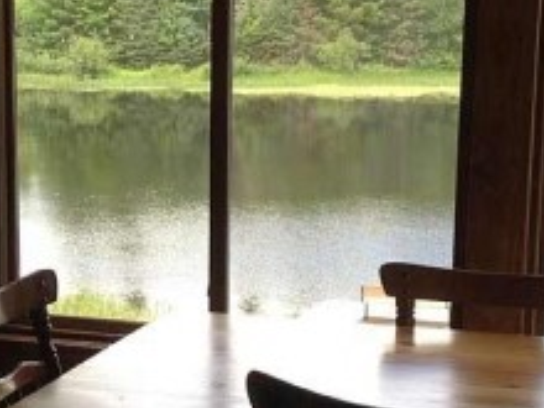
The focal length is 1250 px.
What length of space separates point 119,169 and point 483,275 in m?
1.46

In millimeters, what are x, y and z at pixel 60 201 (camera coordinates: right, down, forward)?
(-691, -9, 4059)

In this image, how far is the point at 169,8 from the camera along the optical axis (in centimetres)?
388

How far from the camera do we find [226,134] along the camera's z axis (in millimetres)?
3864

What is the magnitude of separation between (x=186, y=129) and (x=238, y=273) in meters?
0.48

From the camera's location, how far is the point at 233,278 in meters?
3.92

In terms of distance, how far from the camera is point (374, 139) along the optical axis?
377 cm

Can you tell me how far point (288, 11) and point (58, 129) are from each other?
0.85 meters

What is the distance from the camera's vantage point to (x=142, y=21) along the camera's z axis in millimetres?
3900

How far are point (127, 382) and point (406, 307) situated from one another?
819 mm

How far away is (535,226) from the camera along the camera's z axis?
3623mm

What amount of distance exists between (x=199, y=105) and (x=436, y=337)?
1.34 meters

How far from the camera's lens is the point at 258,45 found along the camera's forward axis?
3819 millimetres

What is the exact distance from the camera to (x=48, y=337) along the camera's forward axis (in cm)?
286

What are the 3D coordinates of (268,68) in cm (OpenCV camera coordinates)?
(-1, -41, 382)

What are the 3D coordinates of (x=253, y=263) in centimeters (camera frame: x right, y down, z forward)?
(-6, 18, 391)

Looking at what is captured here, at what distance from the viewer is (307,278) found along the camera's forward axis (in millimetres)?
3880

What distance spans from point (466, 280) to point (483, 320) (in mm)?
733
